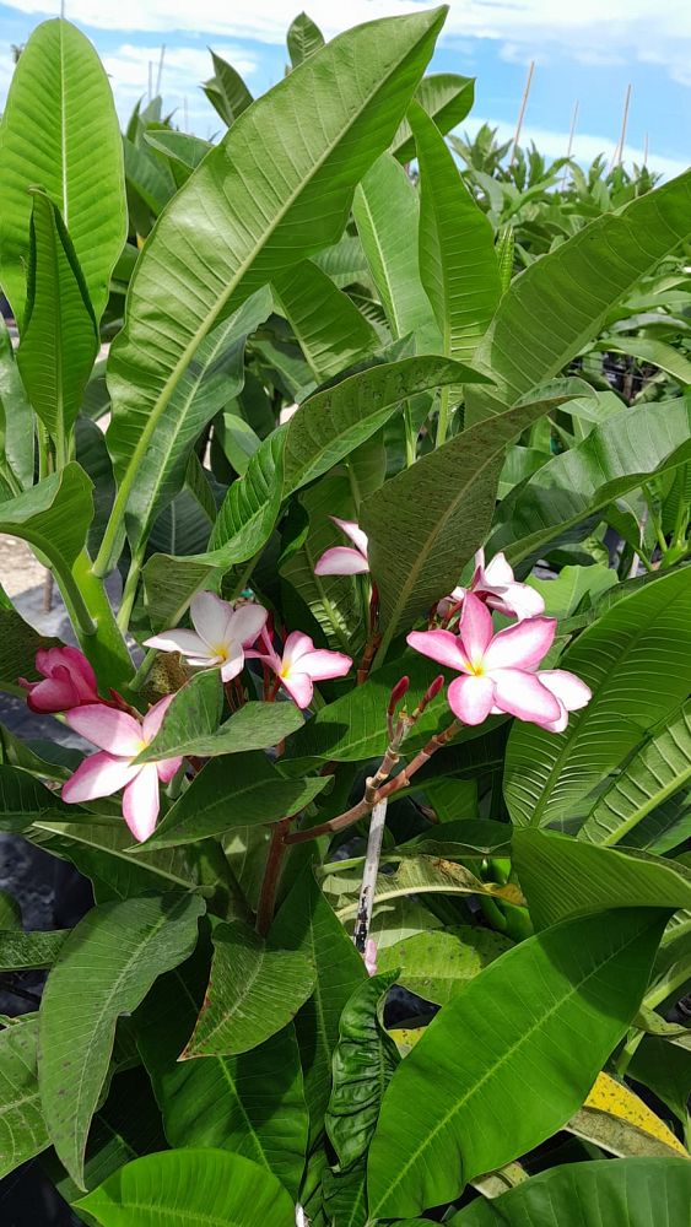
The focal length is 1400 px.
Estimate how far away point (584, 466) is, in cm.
95.2
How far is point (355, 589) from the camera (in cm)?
97.5
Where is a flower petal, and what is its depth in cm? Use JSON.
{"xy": [98, 778], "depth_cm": 72.6}
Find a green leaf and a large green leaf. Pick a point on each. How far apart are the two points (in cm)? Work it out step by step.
Green leaf: pixel (508, 1058), depth ≈ 77.3 cm
Large green leaf: pixel (260, 207), depth ≈ 75.2 cm
Difference in the image plane ≈ 48.3 cm
Depth difference = 77.3 − 75.2 = 2.1 cm
Straight-line distance = √(difference in the image plane² + depth difference²) = √(48.3² + 2.1²) = 48.3 cm
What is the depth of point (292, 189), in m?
0.75
